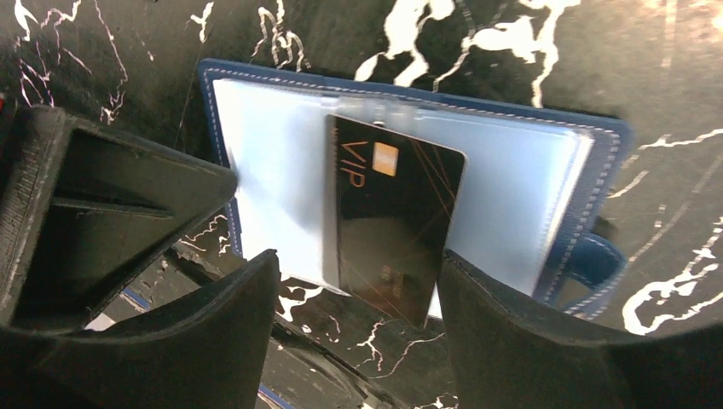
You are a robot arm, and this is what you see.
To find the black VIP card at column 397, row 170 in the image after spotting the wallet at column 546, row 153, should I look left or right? Left
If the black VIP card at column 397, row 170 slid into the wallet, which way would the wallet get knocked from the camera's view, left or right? Right
